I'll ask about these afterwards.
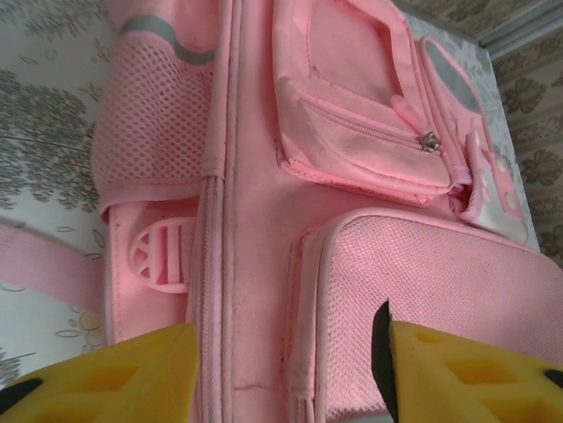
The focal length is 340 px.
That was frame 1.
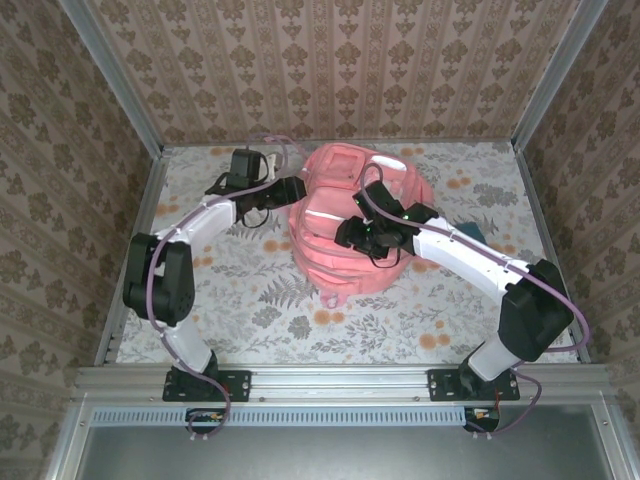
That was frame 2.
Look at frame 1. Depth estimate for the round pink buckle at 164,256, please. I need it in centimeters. 15.1 cm
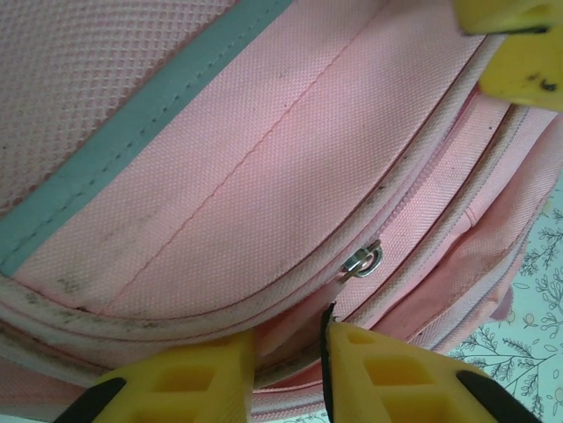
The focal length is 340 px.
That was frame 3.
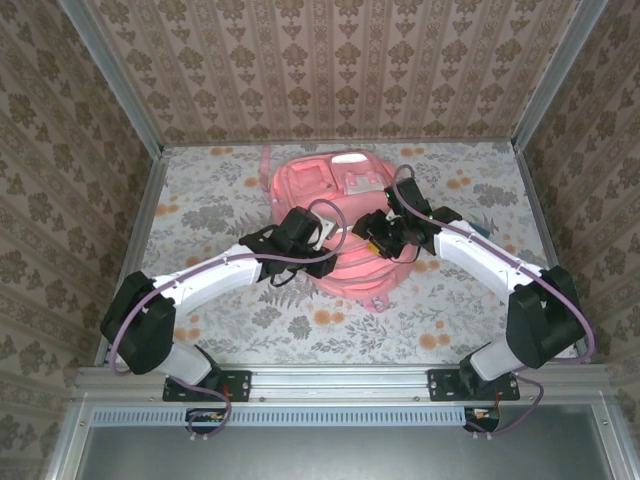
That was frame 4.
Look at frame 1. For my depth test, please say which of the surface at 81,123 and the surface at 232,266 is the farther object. the surface at 81,123
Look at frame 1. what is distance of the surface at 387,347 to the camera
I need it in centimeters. 8.4 cm
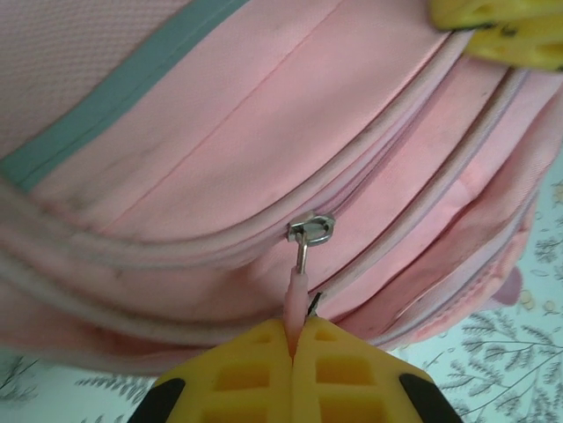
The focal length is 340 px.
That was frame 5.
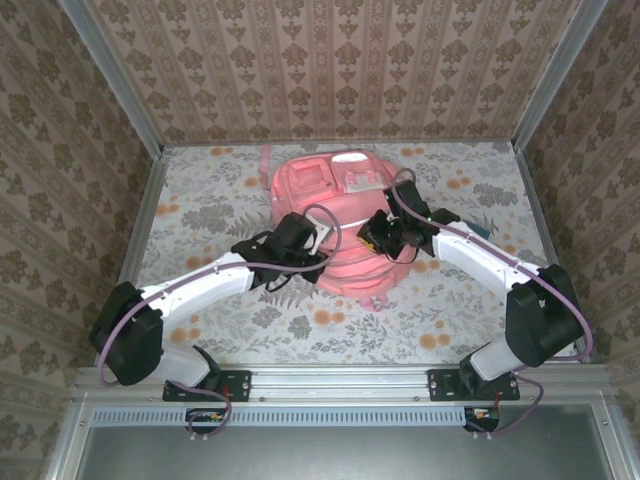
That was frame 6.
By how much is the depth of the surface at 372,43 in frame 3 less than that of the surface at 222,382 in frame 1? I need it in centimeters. 4.7 cm
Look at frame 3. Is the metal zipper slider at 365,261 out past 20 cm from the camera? no
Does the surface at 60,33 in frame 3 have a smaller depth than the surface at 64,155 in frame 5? yes
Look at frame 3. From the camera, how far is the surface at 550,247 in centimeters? 25.2 cm
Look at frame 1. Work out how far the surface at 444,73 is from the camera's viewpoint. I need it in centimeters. 27.3 cm
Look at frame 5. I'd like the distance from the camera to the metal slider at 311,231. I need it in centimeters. 9.4 cm
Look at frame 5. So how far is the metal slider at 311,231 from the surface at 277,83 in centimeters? 4.2 cm
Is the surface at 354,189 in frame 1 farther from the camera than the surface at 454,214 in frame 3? yes
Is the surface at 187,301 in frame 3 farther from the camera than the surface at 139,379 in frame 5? no
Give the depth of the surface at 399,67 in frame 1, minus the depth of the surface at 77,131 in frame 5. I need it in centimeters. 13.7 cm
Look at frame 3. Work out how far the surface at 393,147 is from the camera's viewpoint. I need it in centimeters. 8.3 cm
